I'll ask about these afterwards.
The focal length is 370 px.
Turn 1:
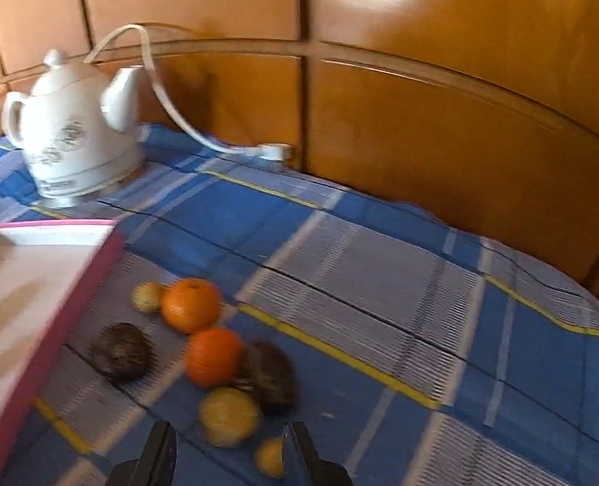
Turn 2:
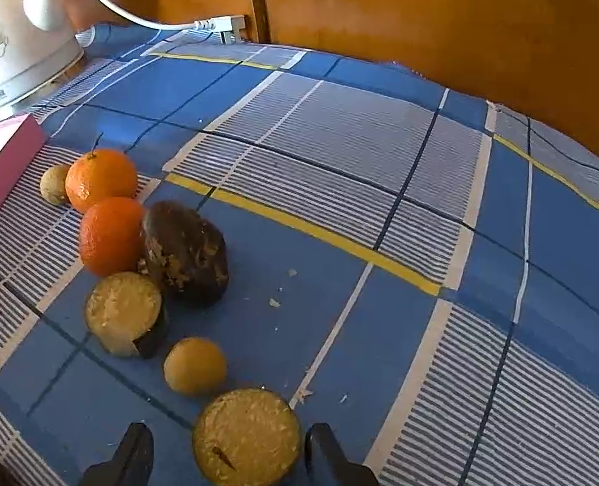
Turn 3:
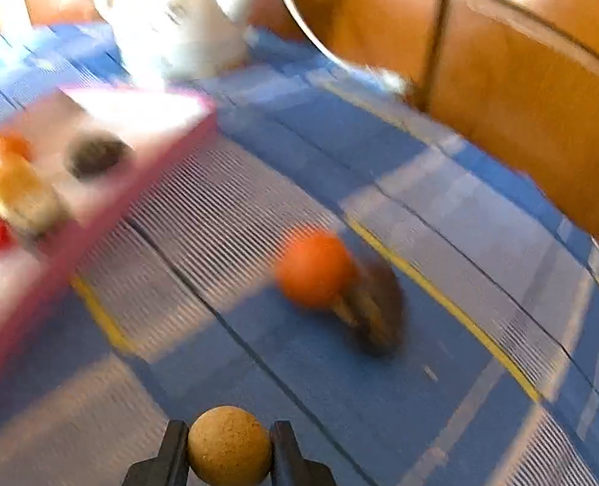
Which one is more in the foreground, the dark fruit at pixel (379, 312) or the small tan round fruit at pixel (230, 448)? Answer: the small tan round fruit
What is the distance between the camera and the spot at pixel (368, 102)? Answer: 37.4 cm
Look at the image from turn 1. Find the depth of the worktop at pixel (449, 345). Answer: 26.7 cm
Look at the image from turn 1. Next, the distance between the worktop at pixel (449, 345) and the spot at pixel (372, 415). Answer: 9.1 cm
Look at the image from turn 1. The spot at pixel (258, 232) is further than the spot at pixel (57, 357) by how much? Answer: 13.6 cm
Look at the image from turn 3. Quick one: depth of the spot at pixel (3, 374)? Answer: 13.4 cm
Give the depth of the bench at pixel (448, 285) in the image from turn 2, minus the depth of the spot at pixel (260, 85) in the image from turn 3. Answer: -20.5 cm
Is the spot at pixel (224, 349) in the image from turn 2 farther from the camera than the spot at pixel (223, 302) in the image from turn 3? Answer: no
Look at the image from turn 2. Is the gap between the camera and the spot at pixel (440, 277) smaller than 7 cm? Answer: no
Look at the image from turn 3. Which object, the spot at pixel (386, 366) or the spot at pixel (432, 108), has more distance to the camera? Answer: the spot at pixel (432, 108)
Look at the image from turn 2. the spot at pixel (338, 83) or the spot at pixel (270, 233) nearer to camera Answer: the spot at pixel (270, 233)
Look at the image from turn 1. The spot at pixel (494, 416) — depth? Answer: 22.0 cm
